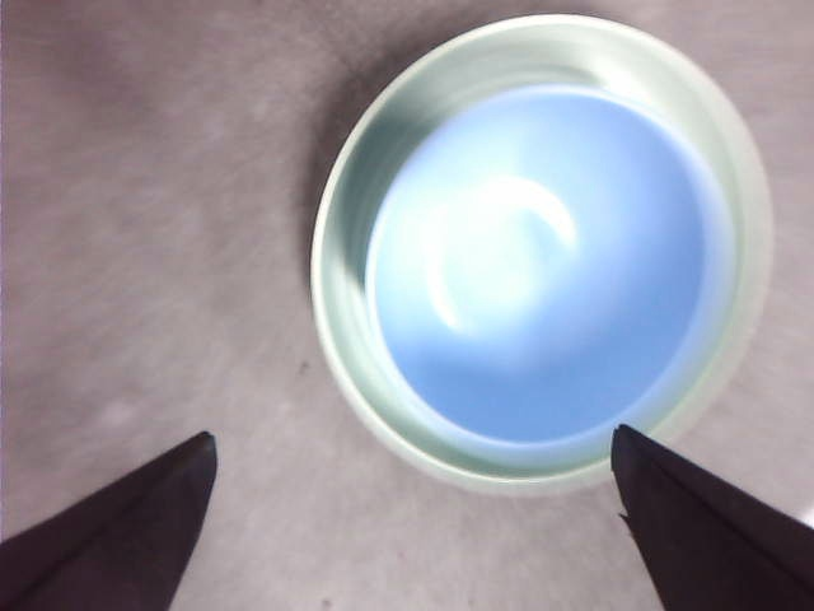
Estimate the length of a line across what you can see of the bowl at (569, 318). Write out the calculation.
Physical size ≈ 21.9 cm
Edges: (332, 371), (747, 130)
Apparent size = √((747 - 332)² + (371 - 130)²) = 480 px
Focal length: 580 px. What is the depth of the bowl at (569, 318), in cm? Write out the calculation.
Distance from the camera = focal length · physical size / apparent size = 580 · 21.9 / 480 = 26.5 cm
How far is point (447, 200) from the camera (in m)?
0.25
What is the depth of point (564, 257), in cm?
26.1
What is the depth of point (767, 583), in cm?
7.5
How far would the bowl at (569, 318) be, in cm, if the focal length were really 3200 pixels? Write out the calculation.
Distance from the camera = focal length · physical size / apparent size = 3200 · 21.9 / 480 = 146.0 cm
